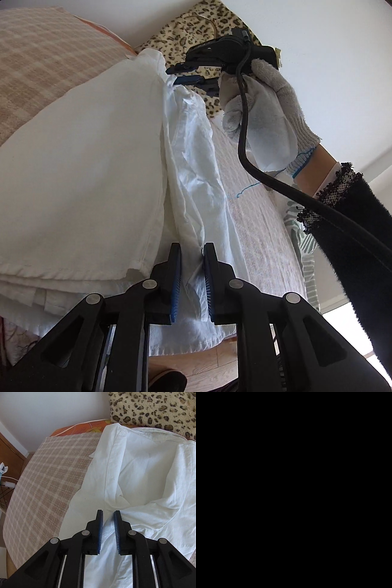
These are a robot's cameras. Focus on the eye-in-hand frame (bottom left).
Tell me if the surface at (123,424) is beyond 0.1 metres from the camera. Yes
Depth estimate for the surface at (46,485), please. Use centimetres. 25.9 centimetres
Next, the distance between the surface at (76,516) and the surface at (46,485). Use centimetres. 16.0 centimetres
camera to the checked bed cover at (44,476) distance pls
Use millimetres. 282 millimetres
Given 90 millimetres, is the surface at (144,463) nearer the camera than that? No
